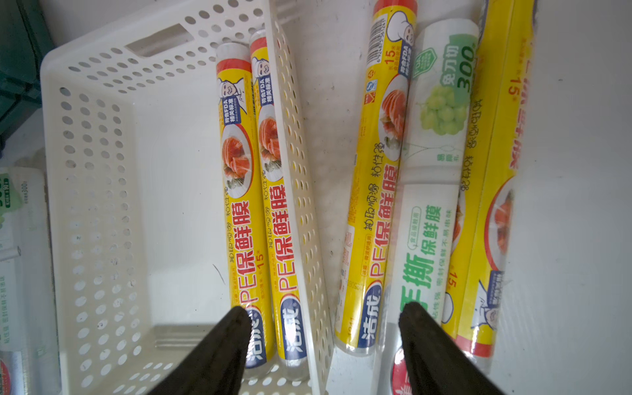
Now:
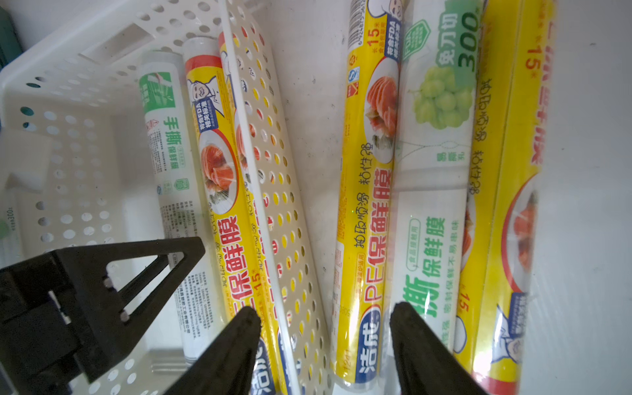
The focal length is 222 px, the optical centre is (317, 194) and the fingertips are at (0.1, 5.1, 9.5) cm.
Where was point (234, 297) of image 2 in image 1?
[239, 272]
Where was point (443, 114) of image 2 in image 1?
[443, 123]
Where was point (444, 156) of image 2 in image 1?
[442, 157]
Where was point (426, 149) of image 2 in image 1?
[428, 150]
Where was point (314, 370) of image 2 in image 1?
[319, 335]
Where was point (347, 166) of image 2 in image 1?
[361, 161]
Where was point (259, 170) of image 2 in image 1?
[288, 160]
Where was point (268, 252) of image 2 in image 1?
[293, 229]
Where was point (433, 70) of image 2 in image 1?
[437, 88]
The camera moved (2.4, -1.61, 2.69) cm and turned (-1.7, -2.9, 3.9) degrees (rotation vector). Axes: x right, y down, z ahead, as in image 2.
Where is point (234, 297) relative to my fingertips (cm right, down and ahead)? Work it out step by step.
In image 1: (239, 272)
Lens distortion: small
Corrected for the turn = (239, 272) rotated by (1.7, 2.9, -3.9) degrees = (257, 268)
Parallax in y = 268 - 297 = -29 px
Pixels from centre = 268 - 194 = 74 px
Depth = (focal length * move down - pixels from centre * move ahead) / parallax = (222 * (-1.61) - 74 * 2.69) / (-29) = (-357.42 - 199.06) / (-29) = -556.48 / (-29) = 19.2 cm
Right of the camera: about -7.2 cm
Down from the camera: about 8.3 cm
Offset = (right, down, depth) - fingertips = (-7.2, 8.3, 19.2) - (0.1, 5.1, 9.5) = (-7.3, 3.2, 9.7) cm
Between the fingers? no
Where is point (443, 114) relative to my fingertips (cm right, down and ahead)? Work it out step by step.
In image 1: (443, 123)
Lens distortion: small, but non-square pixels can throw off triangulation
Estimated depth: about 13.4 cm
Right of the camera: about 7.6 cm
Down from the camera: about -4.5 cm
Offset = (right, down, depth) - fingertips = (7.6, -4.5, 13.4) - (0.1, 5.1, 9.5) = (7.5, -9.6, 3.9) cm
Between the fingers? no
